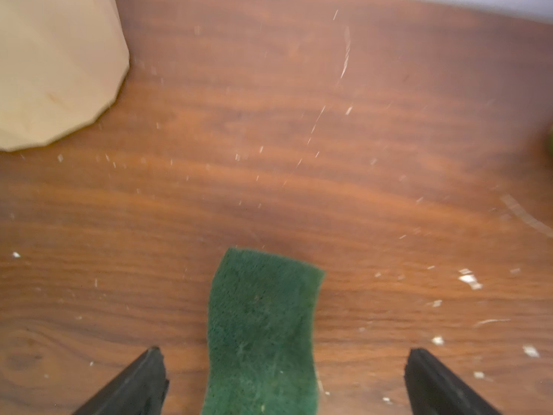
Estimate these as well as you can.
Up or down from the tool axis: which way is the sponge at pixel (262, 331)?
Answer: down
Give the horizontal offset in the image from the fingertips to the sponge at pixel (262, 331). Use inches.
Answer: left 0.5
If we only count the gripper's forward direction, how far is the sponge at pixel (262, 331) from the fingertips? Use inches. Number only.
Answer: 1.6
